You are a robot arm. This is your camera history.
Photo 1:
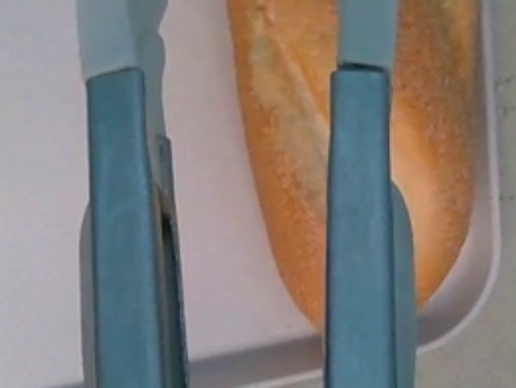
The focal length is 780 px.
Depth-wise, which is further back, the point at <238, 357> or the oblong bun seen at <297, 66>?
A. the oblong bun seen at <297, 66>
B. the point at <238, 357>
B
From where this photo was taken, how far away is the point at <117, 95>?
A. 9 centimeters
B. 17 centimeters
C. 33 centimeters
A
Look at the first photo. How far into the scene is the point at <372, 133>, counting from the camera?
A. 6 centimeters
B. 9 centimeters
B
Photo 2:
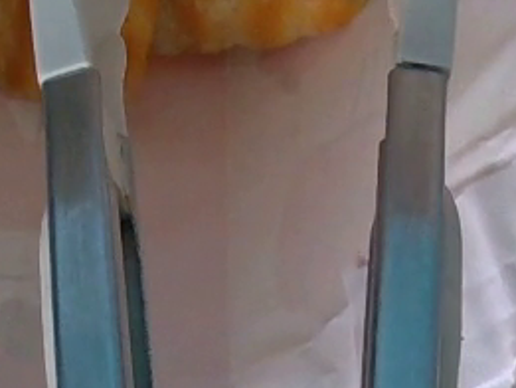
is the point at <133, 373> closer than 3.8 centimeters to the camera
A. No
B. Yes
A
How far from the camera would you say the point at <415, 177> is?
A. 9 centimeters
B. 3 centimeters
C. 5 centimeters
A
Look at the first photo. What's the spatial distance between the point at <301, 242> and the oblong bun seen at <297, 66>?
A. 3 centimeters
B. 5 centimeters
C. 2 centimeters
B
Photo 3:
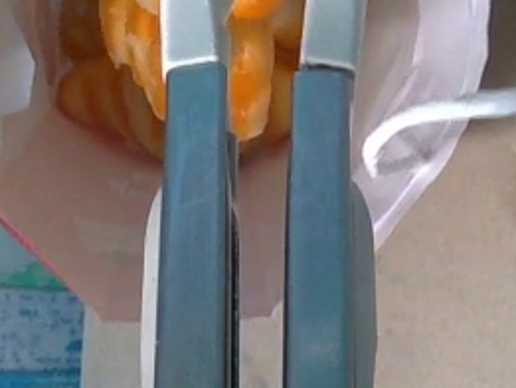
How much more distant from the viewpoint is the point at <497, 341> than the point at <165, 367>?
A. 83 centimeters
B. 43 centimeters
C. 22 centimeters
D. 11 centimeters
C
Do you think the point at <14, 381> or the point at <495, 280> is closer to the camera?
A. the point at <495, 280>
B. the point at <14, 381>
A
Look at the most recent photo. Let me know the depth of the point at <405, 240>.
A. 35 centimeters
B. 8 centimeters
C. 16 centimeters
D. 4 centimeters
A
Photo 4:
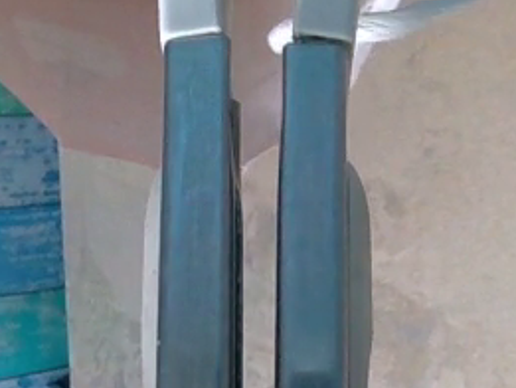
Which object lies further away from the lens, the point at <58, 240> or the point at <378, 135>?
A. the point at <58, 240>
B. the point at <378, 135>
A
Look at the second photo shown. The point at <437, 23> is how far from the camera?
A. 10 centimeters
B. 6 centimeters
A
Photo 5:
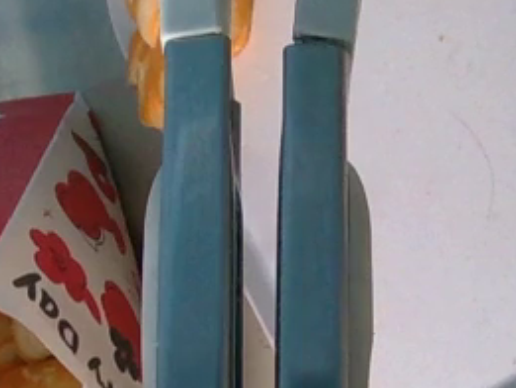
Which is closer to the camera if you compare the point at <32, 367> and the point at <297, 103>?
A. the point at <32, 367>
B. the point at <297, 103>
B
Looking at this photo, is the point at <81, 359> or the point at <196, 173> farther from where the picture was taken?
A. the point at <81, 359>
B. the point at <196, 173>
A
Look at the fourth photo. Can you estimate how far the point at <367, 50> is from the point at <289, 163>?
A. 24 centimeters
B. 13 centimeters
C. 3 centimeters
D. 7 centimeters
A
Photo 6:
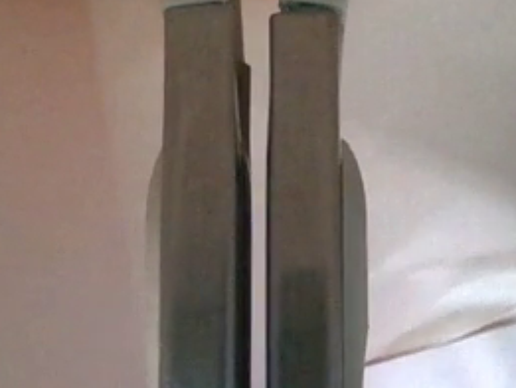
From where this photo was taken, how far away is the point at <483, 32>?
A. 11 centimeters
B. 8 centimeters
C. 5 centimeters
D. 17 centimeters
D
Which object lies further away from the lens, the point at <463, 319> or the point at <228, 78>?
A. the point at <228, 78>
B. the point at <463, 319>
B
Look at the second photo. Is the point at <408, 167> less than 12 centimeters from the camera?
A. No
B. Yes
B
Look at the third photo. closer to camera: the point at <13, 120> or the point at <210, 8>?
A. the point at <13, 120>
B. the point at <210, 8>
B
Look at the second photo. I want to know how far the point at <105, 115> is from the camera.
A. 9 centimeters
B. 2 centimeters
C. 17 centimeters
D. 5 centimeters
A
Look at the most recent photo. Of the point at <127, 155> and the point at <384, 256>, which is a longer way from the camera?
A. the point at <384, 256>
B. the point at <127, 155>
B
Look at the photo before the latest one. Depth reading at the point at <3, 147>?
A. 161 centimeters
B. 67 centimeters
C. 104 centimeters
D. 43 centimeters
D
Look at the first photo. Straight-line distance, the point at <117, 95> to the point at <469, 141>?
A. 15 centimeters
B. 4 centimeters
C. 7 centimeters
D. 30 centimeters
A
